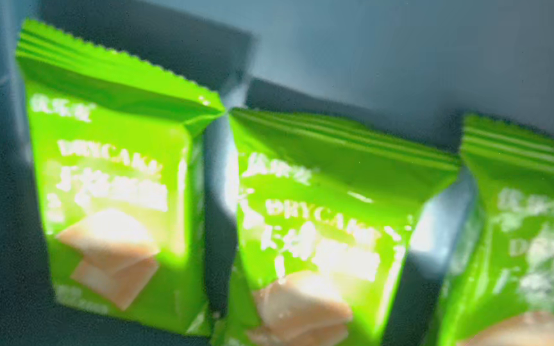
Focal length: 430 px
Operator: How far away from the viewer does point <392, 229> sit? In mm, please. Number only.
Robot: 94
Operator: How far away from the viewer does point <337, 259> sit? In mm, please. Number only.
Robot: 99
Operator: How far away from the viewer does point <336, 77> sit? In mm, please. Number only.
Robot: 102
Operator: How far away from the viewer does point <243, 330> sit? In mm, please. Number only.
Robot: 115
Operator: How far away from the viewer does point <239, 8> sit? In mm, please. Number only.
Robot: 103
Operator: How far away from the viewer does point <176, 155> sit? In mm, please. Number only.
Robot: 99
